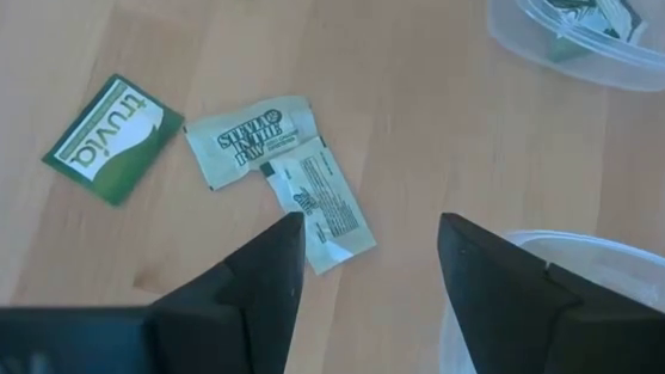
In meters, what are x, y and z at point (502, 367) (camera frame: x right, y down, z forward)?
(0.033, 0.035, 0.076)

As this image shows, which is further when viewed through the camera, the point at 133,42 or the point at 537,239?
the point at 133,42

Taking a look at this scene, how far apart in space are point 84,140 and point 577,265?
10.32 inches

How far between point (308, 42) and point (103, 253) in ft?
0.472

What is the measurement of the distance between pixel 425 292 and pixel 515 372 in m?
0.130

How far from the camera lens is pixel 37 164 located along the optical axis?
0.177 meters

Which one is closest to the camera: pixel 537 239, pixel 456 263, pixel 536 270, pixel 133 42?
pixel 536 270

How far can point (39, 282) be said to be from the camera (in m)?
0.171

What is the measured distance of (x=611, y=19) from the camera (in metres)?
0.212

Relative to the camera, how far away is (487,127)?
0.712ft

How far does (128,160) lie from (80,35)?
0.067 m

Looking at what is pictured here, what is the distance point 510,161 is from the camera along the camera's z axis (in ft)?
0.710

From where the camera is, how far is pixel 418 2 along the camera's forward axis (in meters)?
0.219

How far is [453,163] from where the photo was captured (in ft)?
0.691

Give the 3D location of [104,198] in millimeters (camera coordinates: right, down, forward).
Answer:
(-105, 5, 179)

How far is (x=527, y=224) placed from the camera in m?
0.213

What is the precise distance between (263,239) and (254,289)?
0.076 ft

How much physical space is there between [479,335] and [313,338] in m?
0.118

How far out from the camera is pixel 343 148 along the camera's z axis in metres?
0.202

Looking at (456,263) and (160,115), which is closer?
(456,263)

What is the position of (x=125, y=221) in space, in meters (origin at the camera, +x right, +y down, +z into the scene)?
(-0.095, 0.016, 0.180)

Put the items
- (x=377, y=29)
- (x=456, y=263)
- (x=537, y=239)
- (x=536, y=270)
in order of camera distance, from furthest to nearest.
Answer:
(x=377, y=29)
(x=537, y=239)
(x=456, y=263)
(x=536, y=270)

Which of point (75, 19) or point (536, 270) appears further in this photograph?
point (75, 19)
